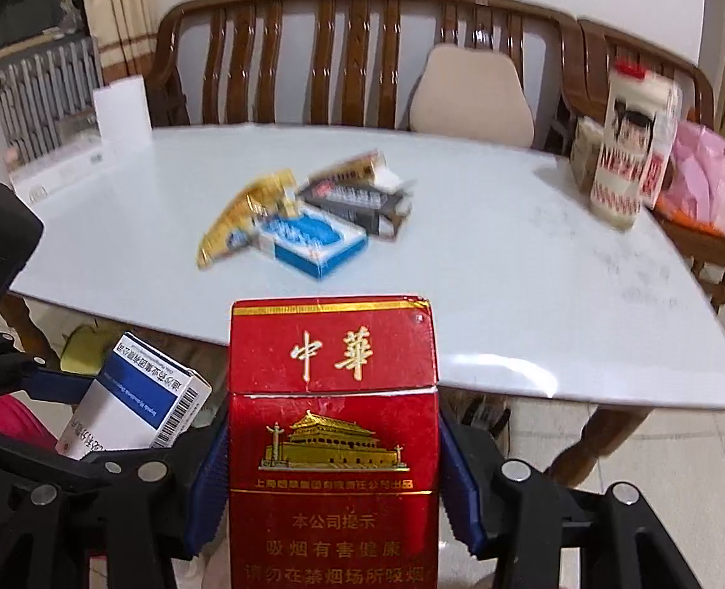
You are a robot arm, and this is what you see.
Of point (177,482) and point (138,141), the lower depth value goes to point (177,482).
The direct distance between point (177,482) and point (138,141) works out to 68.9 cm.
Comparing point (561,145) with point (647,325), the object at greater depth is point (561,145).
